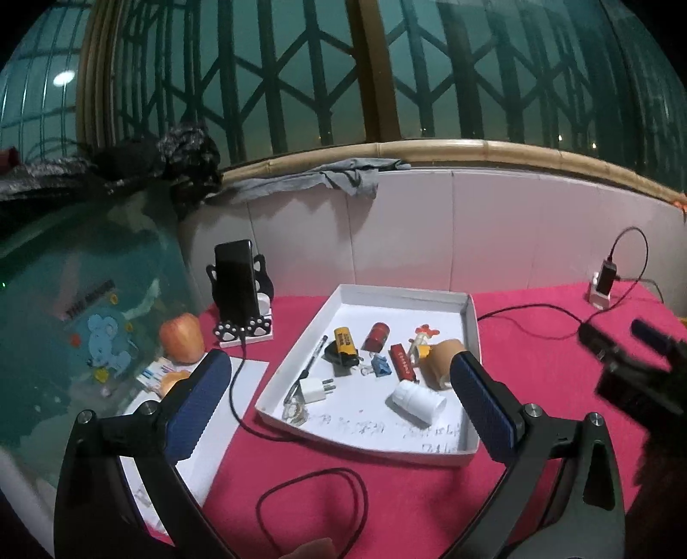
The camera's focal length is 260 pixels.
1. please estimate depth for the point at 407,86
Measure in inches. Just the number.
21.0
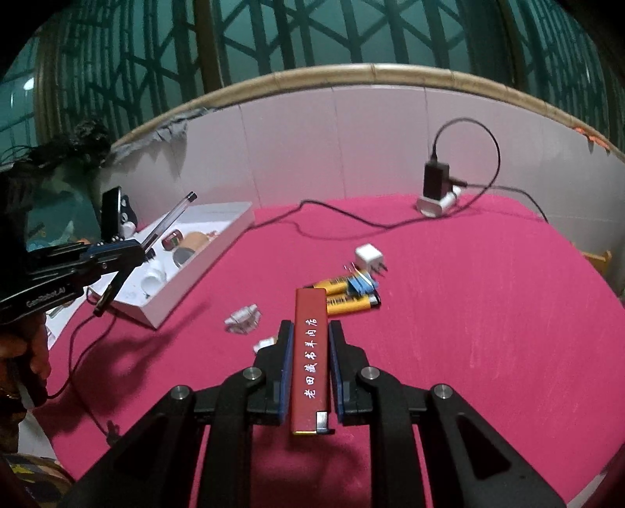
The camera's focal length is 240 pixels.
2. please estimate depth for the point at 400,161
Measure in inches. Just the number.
17.9
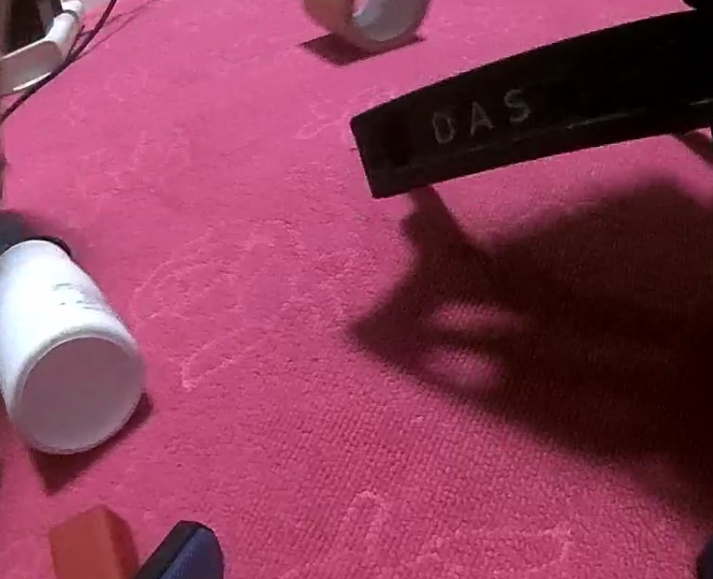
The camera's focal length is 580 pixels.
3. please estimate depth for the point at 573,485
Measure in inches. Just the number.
4.3
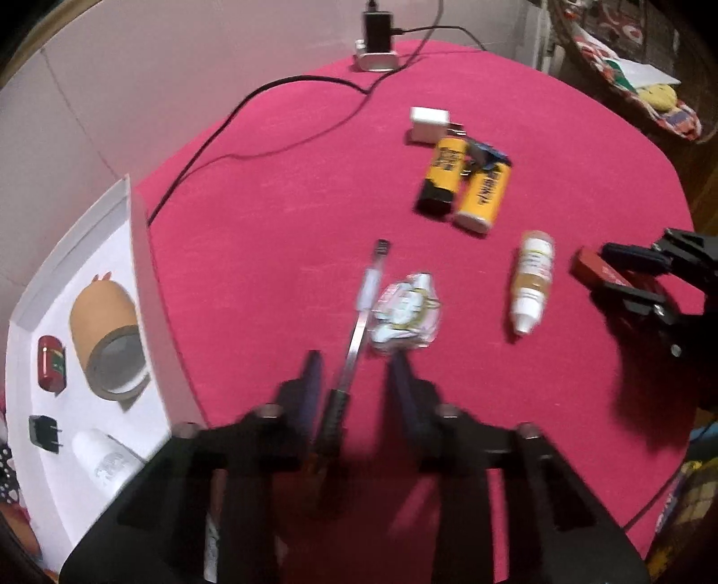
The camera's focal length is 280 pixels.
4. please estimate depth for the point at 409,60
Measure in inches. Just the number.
11.7
